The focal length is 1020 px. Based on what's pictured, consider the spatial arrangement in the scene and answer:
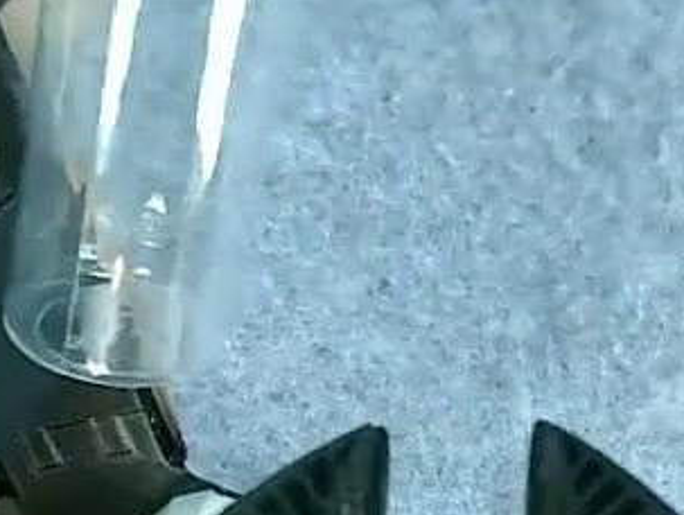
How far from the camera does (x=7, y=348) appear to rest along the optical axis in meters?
0.200

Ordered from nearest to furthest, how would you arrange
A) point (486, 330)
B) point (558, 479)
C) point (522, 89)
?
point (558, 479), point (522, 89), point (486, 330)

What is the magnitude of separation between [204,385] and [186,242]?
1.35 inches

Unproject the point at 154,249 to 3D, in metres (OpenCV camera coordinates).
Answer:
(-0.039, -0.002, 0.218)

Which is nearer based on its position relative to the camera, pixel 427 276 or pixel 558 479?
pixel 558 479

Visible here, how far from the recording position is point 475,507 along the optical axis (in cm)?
23.3

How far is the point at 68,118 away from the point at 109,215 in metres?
0.021

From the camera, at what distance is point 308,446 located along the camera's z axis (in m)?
0.232

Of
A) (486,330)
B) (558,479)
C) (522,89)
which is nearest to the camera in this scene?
(558,479)

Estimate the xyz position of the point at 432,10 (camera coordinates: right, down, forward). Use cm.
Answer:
(1.7, -4.7, 19.2)

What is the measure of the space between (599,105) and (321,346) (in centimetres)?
7.9

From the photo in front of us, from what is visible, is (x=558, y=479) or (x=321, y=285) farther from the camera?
(x=321, y=285)

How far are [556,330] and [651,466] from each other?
0.041 meters

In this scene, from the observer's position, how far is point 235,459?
236 mm

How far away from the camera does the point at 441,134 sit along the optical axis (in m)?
0.201

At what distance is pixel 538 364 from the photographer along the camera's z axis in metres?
0.218

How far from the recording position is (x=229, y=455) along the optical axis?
23.5cm

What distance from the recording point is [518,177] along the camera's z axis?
0.202 metres

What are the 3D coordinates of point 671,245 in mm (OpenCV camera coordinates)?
(67, -3, 203)

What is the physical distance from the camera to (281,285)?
219 mm

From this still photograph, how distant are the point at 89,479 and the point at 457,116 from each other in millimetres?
120

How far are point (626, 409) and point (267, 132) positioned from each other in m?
0.098

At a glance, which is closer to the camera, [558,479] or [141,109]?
[558,479]
